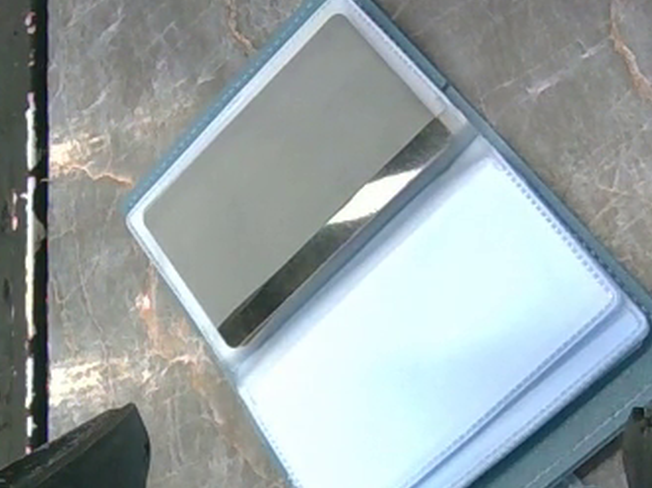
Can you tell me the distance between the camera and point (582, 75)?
0.220 m

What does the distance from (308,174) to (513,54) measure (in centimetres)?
6.4

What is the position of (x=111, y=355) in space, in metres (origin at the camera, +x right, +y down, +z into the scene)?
(-0.069, 0.037, 0.280)

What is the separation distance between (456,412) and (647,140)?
8.2cm

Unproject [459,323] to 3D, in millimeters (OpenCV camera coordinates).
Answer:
(33, 20, 208)

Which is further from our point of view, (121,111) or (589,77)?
(121,111)

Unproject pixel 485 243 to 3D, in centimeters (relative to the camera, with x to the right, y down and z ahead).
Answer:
(4.0, 0.0, 21.0)

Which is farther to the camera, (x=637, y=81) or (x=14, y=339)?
(x=14, y=339)

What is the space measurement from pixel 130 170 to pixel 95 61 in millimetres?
48

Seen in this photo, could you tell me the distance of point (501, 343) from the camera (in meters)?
0.201

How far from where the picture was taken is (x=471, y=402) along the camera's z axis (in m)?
0.201

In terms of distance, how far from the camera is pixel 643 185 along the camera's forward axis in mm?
205

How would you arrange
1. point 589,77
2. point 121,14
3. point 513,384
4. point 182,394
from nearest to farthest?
point 513,384
point 589,77
point 182,394
point 121,14

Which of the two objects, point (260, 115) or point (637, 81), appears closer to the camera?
point (637, 81)

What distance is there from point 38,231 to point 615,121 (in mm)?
202

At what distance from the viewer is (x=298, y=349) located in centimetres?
23.0

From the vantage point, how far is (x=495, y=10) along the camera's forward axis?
23.8 centimetres

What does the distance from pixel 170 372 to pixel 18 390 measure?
0.066m

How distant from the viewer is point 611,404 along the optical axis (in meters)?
0.188

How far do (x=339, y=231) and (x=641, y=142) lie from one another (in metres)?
0.081

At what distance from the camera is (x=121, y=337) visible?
0.279m

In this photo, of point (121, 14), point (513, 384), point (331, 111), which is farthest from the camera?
point (121, 14)

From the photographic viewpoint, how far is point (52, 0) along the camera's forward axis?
337 millimetres
